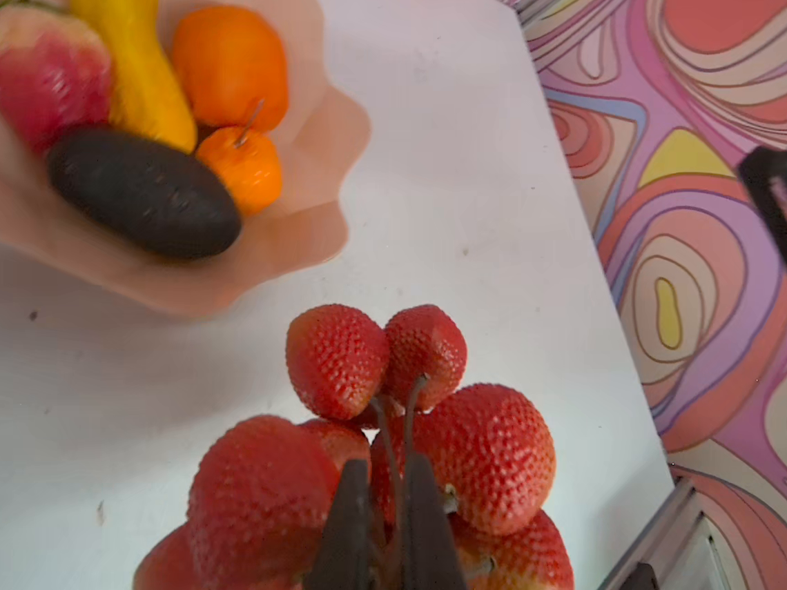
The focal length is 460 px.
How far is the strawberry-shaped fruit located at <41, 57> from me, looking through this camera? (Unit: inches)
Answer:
8.3 in
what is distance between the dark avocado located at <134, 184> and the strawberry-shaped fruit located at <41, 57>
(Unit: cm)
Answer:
6.6 cm
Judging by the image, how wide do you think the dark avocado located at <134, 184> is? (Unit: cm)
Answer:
4.7 cm
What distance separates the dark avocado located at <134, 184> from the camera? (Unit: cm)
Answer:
22.0 cm
